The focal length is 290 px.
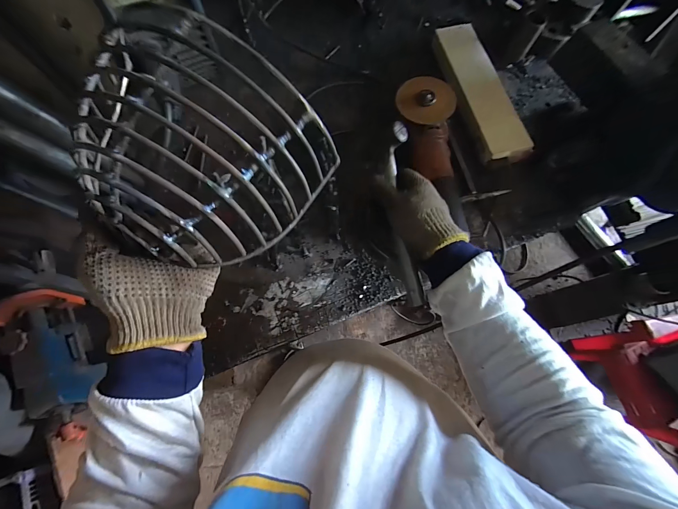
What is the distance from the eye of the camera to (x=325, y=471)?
0.685ft

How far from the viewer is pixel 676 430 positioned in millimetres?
1044

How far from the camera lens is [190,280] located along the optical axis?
0.270 metres

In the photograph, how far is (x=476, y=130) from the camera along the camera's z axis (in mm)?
528

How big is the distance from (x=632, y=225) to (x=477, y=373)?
118.5 cm

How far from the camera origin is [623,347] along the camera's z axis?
111.7 cm

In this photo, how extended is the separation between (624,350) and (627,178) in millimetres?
1042

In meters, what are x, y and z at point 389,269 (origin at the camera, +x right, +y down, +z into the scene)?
(0.083, 0.024, 0.476)

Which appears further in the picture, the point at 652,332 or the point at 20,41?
the point at 652,332

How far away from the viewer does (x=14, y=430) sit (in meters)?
0.842

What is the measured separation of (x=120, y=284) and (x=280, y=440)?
0.595 ft

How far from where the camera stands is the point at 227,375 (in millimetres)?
1112

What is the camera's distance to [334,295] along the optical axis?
1.499 feet

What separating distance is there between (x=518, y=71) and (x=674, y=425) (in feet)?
4.562

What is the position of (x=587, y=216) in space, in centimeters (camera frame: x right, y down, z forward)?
(121.6, -18.4, 143.0)

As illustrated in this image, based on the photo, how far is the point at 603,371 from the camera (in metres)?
1.174

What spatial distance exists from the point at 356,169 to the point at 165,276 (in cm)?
37.9

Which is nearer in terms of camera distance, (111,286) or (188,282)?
(111,286)

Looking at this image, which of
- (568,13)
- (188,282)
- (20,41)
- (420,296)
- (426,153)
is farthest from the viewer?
(20,41)

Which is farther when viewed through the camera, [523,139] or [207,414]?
[207,414]

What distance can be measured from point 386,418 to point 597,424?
0.171 meters

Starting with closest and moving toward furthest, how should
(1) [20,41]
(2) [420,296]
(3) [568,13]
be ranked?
(2) [420,296]
(3) [568,13]
(1) [20,41]

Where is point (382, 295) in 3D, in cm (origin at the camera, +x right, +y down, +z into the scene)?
(6.8, 6.5, 46.1)
